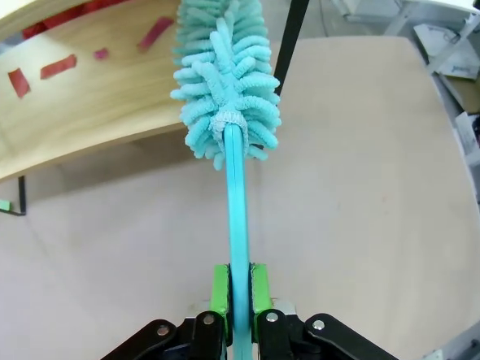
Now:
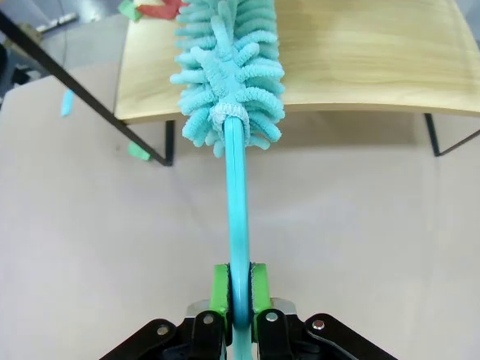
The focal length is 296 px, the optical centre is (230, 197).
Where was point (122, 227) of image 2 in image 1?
[2, 270]
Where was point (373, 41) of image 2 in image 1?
[113, 80]
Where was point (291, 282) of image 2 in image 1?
[124, 299]
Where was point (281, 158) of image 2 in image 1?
[101, 193]
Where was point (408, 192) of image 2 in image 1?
[224, 199]
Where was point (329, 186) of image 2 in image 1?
[142, 209]
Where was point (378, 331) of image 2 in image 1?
hidden
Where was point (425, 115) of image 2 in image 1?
hidden
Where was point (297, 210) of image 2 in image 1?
[118, 235]
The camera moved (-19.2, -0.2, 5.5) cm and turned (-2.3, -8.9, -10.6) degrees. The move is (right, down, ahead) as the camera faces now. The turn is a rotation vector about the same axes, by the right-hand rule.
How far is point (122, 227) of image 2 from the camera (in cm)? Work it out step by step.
Match in image 1: (2, 270)
Lens distortion: too large to triangulate
Estimated depth: about 40.1 cm
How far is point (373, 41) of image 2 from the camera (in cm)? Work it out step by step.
Match in image 1: (113, 80)
Lens distortion: too large to triangulate
Estimated depth: about 23.4 cm
